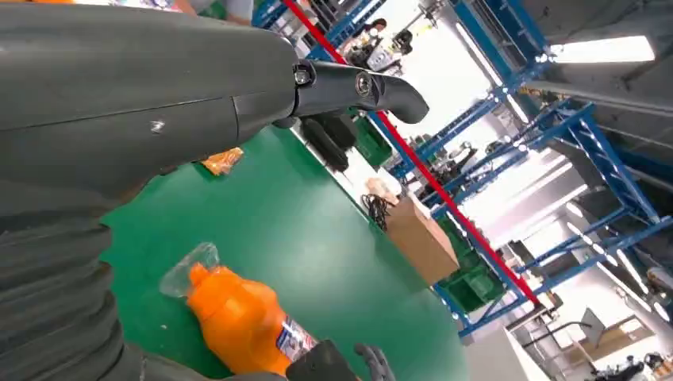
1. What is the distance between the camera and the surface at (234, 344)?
That's 0.294 meters.
